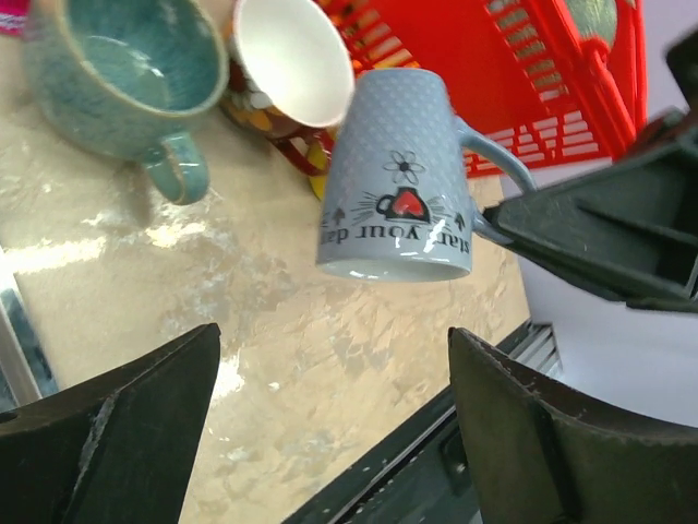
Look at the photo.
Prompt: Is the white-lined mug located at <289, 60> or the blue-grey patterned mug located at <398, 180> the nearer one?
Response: the blue-grey patterned mug

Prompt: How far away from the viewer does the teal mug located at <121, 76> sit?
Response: about 29.6 centimeters

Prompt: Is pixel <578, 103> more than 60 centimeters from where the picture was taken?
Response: no

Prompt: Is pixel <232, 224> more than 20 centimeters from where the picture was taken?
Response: yes

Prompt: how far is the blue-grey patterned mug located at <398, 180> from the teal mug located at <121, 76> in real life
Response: about 24.6 centimeters

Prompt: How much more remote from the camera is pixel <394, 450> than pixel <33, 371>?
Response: about 21.5 centimeters

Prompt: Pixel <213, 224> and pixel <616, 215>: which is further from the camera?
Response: pixel <213, 224>

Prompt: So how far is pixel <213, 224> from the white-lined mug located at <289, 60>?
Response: about 15.6 centimeters

